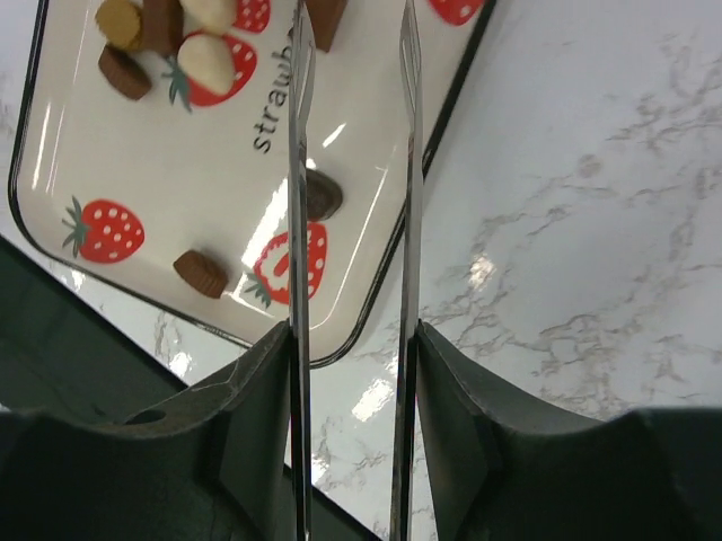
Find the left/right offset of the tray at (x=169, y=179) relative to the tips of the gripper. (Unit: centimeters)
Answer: Left by 12.4 centimeters.
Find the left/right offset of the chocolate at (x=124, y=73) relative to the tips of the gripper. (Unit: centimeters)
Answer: Left by 13.9 centimeters.
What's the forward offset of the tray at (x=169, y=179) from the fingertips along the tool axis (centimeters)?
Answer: Roughly 15.8 centimeters.
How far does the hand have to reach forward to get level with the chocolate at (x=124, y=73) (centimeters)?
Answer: Roughly 18.4 centimeters.
